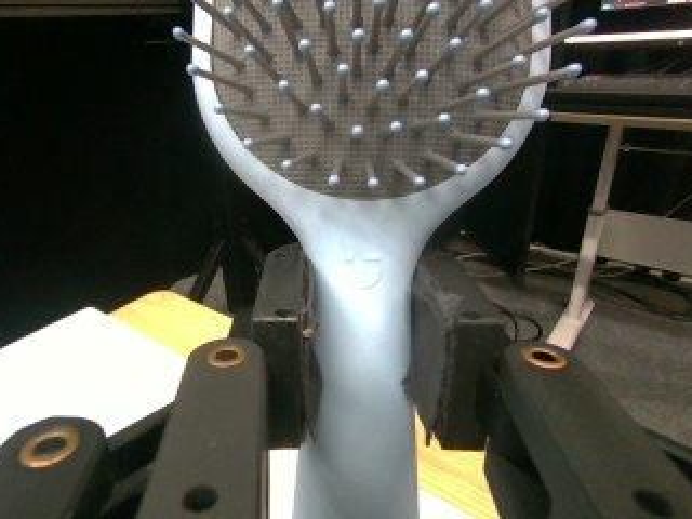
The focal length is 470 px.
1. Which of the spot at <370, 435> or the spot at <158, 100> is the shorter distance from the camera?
the spot at <370, 435>
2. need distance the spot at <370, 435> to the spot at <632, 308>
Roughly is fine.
roughly 1.9m
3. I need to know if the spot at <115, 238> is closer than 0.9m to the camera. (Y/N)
N
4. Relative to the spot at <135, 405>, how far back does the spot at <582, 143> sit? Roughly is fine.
roughly 1.3m
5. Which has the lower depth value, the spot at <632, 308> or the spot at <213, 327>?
the spot at <213, 327>
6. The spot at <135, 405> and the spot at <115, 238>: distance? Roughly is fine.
roughly 1.0m
